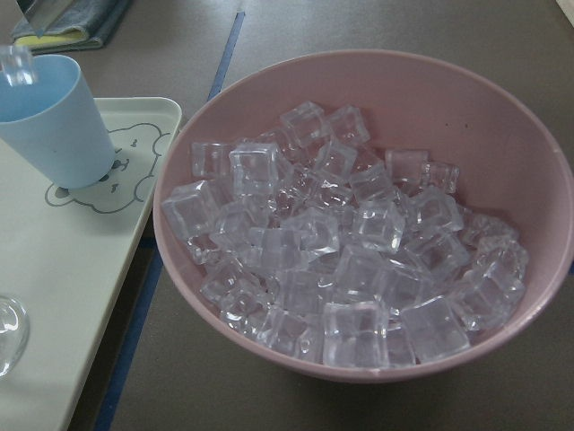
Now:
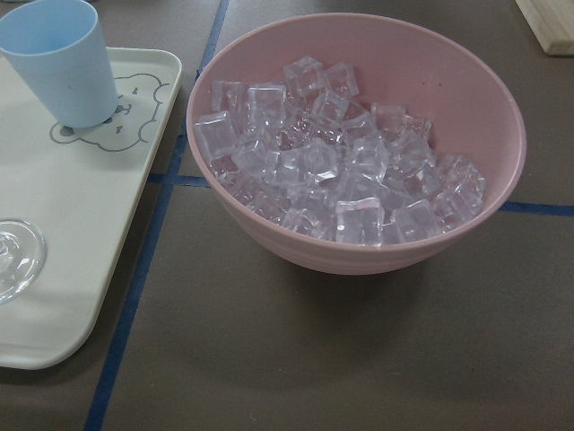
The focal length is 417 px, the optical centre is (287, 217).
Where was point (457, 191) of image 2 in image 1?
[489, 275]
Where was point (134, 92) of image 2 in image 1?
[133, 145]
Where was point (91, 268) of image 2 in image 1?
[73, 354]
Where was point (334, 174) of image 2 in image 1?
[333, 249]
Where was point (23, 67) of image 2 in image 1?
[3, 135]
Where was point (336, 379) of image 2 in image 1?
out of view
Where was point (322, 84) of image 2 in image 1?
[326, 132]
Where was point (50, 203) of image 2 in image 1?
[38, 275]
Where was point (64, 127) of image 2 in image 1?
[59, 189]
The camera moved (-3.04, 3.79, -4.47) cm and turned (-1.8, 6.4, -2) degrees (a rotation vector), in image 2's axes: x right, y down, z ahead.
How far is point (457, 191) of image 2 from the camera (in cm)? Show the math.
In image 1: (489, 275)
Lens distortion: small
Corrected for the turn = (489, 275) rotated by (1.8, -6.4, 2) degrees = (432, 265)
Parallax in y = 265 - 191 = 74 px
Pixels from centre = 265 - 217 = 48 px
Depth = (focal length * move down - pixels from centre * move ahead) / parallax = (417 * 3.79 - 48 * (-4.47)) / 74 = (1580.43 - (-214.56)) / 74 = 1794.99 / 74 = 24.3 cm
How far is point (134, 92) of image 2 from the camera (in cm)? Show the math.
In image 1: (133, 145)
Lens distortion: small
Corrected for the turn = (133, 145) rotated by (1.8, -6.4, 2) degrees = (79, 121)
Parallax in x = 79 - 134 = -55 px
Pixels from centre = 79 - 287 = -208 px
Depth = (focal length * move right - pixels from centre * move ahead) / parallax = (417 * (-3.04) - (-208) * (-4.47)) / (-55) = (-1267.68 - 929.76) / (-55) = -2197.44 / (-55) = 40.0 cm
